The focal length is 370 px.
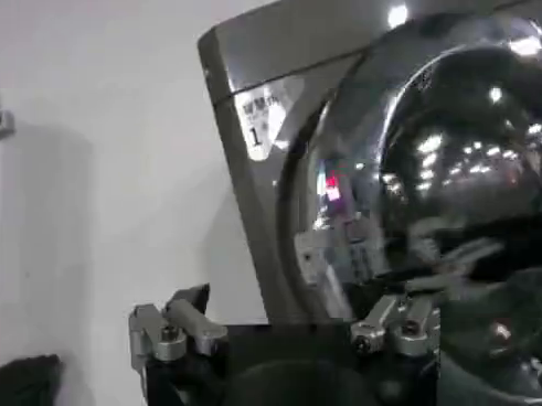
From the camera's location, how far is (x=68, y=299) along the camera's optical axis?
149.1 cm

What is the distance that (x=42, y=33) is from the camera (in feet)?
5.17

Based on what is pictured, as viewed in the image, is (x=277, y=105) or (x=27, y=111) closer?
(x=277, y=105)

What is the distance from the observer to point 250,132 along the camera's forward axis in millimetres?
636

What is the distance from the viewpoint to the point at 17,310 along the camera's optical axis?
1.51m

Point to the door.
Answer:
(486, 166)

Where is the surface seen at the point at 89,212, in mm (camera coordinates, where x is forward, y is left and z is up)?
(1502, 756, -40)

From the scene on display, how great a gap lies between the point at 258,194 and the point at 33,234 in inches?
53.00

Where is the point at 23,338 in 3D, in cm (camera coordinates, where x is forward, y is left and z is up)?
(150.4, 104.6, -57.2)

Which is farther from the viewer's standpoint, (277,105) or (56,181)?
(56,181)

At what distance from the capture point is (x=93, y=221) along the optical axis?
1.50m

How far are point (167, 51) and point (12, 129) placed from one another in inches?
29.99

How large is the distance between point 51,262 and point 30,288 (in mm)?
148

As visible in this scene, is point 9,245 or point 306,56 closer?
point 306,56

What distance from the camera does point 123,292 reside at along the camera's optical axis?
1.47m

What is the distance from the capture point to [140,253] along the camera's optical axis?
1467mm

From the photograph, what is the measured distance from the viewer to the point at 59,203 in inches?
59.86

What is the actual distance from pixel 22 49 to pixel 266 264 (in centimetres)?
164.4
